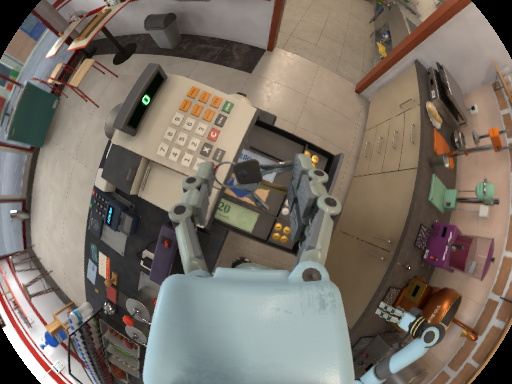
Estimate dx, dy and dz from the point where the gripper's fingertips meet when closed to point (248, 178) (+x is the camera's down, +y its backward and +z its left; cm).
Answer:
(0.1, -0.2, 0.4)

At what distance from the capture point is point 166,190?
40.1 cm

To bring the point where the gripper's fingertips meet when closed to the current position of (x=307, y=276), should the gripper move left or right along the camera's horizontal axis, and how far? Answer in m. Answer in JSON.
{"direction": "right", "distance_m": 0.022}

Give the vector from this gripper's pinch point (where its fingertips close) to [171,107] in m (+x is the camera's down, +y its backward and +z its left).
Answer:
(-0.203, -0.225, 0.213)

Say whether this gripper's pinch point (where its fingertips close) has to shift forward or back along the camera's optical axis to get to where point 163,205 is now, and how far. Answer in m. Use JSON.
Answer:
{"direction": "forward", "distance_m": 0.256}

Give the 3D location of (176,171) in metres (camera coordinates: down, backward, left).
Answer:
(-0.052, -0.410, 0.203)

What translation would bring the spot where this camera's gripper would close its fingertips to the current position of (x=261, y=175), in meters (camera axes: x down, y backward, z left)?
(-0.002, 0.000, -0.007)

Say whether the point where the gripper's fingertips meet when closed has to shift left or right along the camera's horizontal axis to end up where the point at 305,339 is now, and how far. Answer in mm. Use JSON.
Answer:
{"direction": "right", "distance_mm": 17}

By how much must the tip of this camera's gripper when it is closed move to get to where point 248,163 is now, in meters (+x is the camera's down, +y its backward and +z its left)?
(-0.011, 0.007, 0.003)

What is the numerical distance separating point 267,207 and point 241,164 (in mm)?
57

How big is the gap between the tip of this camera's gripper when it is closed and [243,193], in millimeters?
24

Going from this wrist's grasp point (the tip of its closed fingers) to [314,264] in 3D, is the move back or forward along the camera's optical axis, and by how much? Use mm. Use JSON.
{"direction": "back", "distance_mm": 84}

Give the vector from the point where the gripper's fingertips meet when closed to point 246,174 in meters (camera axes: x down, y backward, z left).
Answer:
(-0.003, -0.002, 0.005)

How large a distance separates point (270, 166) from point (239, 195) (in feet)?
0.14

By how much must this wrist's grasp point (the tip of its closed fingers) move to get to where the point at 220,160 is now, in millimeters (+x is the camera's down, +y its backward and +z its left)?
(-65, -273, 85)

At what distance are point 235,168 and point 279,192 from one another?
1.86 inches

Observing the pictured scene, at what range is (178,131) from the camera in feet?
1.26

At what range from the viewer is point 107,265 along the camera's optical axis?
519mm

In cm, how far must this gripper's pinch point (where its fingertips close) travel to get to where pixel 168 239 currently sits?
39.1

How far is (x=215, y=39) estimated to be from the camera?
1.42 m
